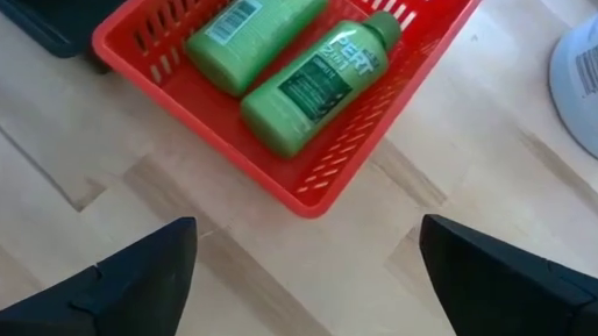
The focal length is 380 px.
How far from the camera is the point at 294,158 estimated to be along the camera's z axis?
20.2 cm

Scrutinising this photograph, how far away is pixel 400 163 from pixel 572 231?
0.376ft

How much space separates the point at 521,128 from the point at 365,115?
0.120 meters

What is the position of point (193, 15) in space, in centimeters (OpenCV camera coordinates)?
(-5.2, -7.5, 18.4)

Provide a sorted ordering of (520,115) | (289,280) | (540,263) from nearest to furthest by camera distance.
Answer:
1. (540,263)
2. (289,280)
3. (520,115)

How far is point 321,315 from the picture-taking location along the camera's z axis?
191mm

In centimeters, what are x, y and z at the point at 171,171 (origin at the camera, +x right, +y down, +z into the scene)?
(-6.5, 0.2, 19.2)

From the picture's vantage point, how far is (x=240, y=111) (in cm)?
19.2

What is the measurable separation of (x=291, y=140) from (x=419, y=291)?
0.349 ft

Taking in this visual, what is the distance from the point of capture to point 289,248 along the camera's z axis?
0.195m

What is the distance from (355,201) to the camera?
20.9cm

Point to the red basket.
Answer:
(307, 192)

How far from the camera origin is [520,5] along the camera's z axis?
0.880 feet

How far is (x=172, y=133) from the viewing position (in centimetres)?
19.7

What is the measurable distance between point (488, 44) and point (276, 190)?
0.637 feet

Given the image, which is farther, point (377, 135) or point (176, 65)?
point (176, 65)

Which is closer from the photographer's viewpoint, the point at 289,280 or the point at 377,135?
the point at 377,135

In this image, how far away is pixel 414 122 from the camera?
0.752 ft
